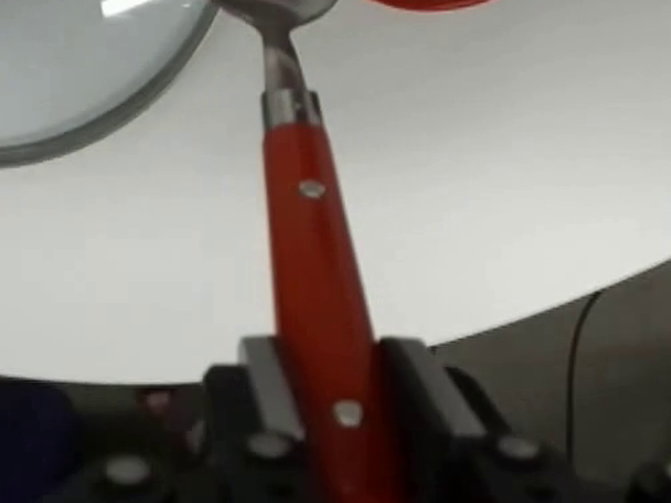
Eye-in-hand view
depth from camera for the spoon at (312, 212)
Measure in mm. A rough figure will do.
Answer: 180
The spot at pixel (426, 254) is how far from the camera in mm? A rough figure will do.
Answer: 455
Which of the two, the spot at pixel (667, 92) or the spot at pixel (502, 459), is further from the camera?
Answer: spot at pixel (667, 92)
Which is closer to the camera if you compare the spot at pixel (156, 67) and the spot at pixel (431, 488)?
Answer: spot at pixel (431, 488)
distance from the spot at pixel (156, 67) to the spoon at (312, 212) in mm? A rough figure will do.
Answer: 244
